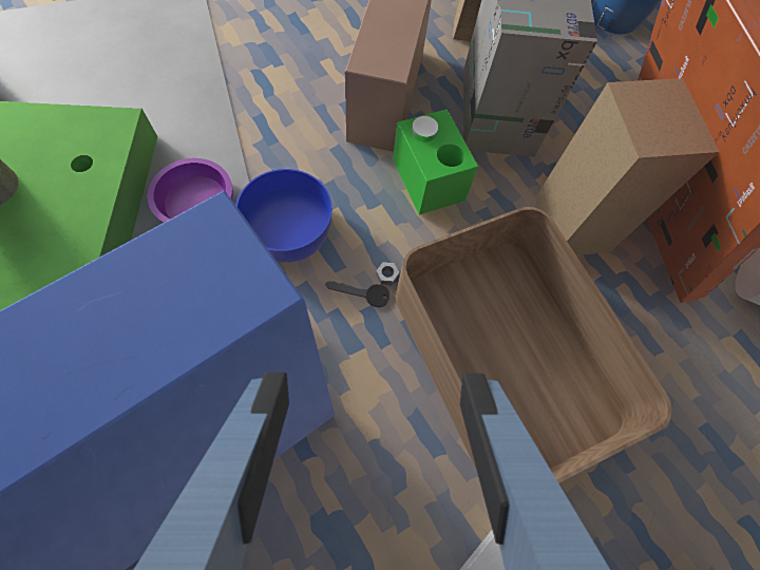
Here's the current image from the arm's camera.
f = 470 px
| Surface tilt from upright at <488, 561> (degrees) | 90° |
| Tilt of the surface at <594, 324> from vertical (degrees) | 0° |
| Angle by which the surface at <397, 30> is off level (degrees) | 0° |
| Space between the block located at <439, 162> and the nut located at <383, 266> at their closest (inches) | 2 in |
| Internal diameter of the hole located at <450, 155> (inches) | 1 in |
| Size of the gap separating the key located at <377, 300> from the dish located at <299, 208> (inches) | 1 in |
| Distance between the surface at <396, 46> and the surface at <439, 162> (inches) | 4 in |
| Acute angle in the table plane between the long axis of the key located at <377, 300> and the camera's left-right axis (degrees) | 4° |
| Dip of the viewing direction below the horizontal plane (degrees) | 67° |
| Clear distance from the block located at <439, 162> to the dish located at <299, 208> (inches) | 3 in |
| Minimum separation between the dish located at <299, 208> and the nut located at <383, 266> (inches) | 2 in |
